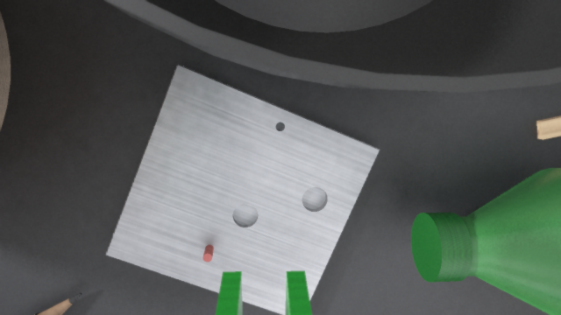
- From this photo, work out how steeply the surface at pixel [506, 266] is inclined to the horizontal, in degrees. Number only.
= 29
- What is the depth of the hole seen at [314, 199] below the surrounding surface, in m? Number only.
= 0.004
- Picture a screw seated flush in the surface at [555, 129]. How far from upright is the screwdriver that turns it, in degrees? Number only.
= 0
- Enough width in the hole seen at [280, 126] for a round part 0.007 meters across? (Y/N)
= N
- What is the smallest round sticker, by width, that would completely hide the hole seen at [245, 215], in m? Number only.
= 0.012
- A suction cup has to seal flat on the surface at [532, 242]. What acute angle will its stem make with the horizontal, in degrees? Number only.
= 54
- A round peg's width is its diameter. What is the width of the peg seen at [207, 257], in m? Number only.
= 0.004
